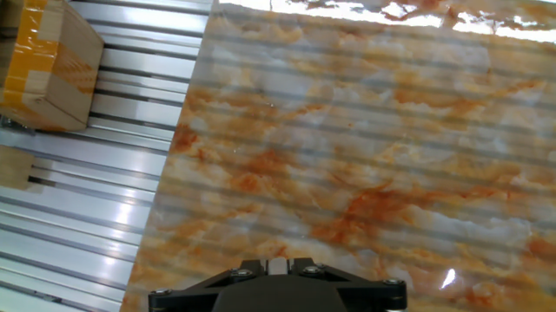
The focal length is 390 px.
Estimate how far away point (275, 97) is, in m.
0.59
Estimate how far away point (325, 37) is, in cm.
60.6
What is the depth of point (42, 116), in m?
0.56
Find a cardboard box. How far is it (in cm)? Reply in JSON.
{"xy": [43, 64], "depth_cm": 52.7}
